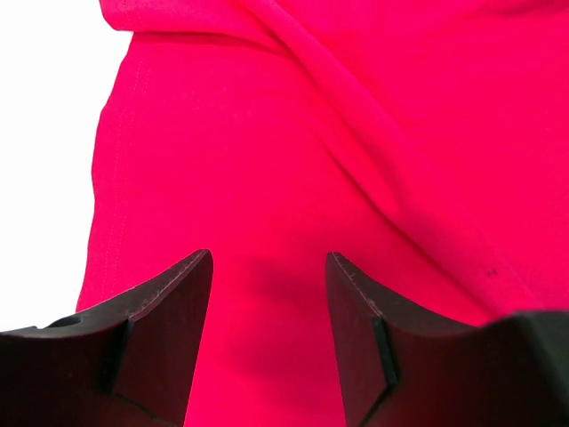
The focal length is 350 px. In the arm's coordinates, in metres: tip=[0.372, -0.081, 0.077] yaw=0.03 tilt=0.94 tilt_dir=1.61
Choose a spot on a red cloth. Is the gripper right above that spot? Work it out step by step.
Red cloth: pixel (389, 133)
Where the gripper would land: (273, 253)
Error right in the picture ≈ 0.063 m
Error up in the picture ≈ 0.065 m
Picture right, in the arm's axes = (cos(yaw), sin(yaw)) = (cos(0.03), sin(0.03)) = (1.000, 0.030)
Picture up, in the arm's axes = (-sin(yaw), cos(yaw)) = (-0.030, 1.000)
Move = error right * picture right + error up * picture up = 0.063 * (1.000, 0.030) + 0.065 * (-0.030, 1.000) = (0.061, 0.067) m
New position = tip + move = (0.372, -0.081) + (0.061, 0.067) = (0.433, -0.014) m
Distance to move = sqrt(0.061^2 + 0.067^2) = 0.091 m
Lined up (within 0.02 m)? 0.091 >= 0.02, so no
